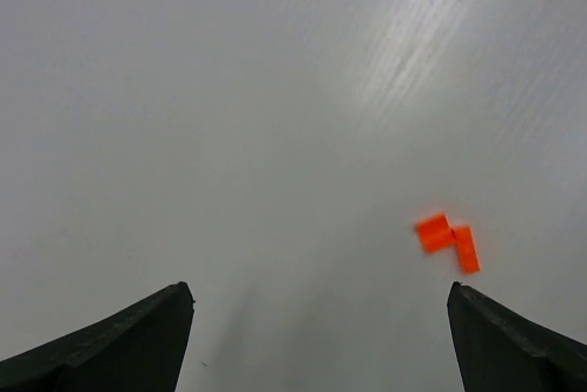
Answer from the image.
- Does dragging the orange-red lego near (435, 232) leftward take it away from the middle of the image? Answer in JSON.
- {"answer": "no"}
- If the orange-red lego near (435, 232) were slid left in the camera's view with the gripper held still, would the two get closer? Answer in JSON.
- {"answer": "yes"}
